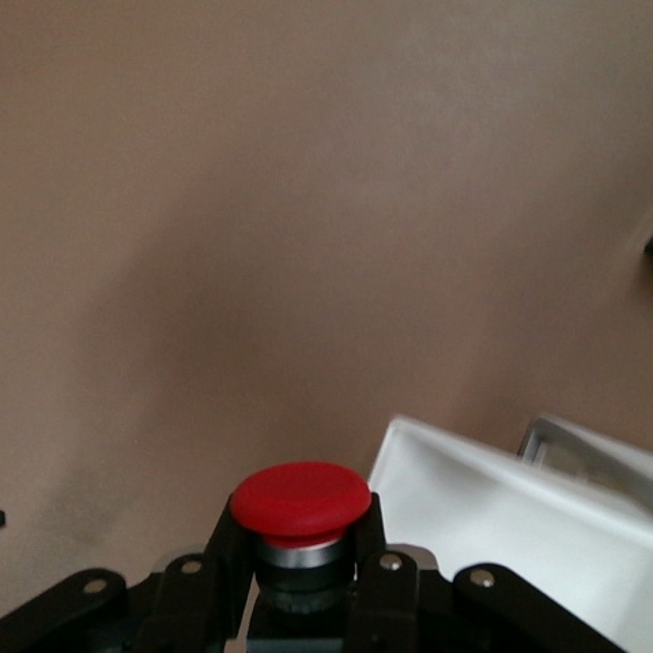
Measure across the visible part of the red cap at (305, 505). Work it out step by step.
True size ≈ 3.7 cm
Opposite edges: (230, 505), (369, 505)
Apparent size = 369 − 230 = 139 px
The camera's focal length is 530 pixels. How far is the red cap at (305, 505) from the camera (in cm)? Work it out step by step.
Depth = focal length × true size ÷ apparent size = 530 × 3.7 ÷ 139 = 14.1 cm
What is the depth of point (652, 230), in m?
0.363
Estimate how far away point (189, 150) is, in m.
0.382
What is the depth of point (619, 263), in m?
0.366
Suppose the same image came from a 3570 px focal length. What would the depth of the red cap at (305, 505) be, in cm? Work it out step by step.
Depth = focal length × true size ÷ apparent size = 3570 × 3.7 ÷ 139 = 95.0 cm
